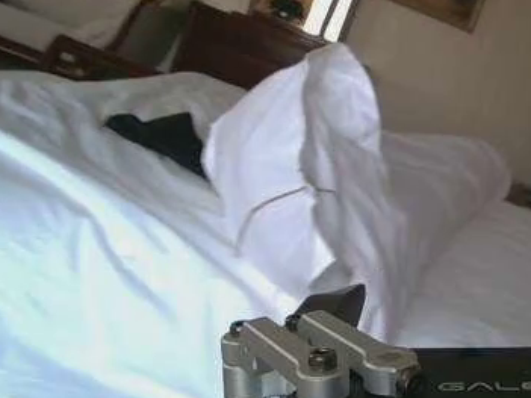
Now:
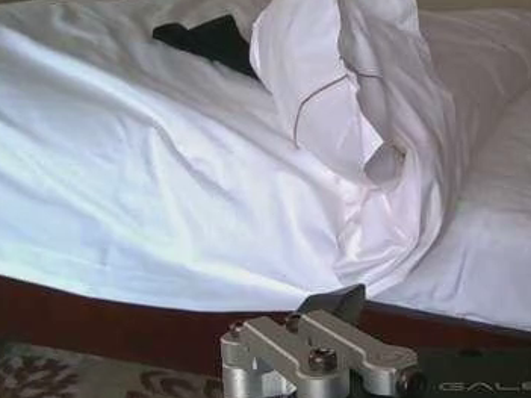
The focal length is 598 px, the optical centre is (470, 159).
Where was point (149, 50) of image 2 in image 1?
[97, 138]
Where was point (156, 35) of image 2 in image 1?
[109, 124]
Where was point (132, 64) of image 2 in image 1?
[76, 150]
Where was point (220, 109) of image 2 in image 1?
[163, 207]
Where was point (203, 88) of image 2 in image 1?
[148, 183]
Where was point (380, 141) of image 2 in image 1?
[330, 258]
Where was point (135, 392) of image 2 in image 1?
out of view
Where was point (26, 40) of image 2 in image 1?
out of view
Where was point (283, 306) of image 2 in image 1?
out of view
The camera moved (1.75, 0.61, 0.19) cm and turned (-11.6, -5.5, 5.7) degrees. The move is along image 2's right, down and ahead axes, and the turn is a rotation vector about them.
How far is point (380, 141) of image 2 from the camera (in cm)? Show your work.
Same point in image 1: (330, 258)
Lens distortion: small
Corrected for the turn = (330, 258) rotated by (11.6, 5.5, -5.7) degrees = (395, 146)
Disparity in x = 395 - 380 = 15 px
Pixels from centre = 395 - 470 = -75 px
Depth = (focal length * move right - pixels from centre * move ahead) / disparity = (598 * 1.75 - (-75) * 0.19) / 15 = (1046.5 - (-14.25)) / 15 = 1060.75 / 15 = 70.7 cm
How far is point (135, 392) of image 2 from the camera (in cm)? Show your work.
Same point in image 1: out of view, so can't triangulate
Estimated depth: about 112.5 cm
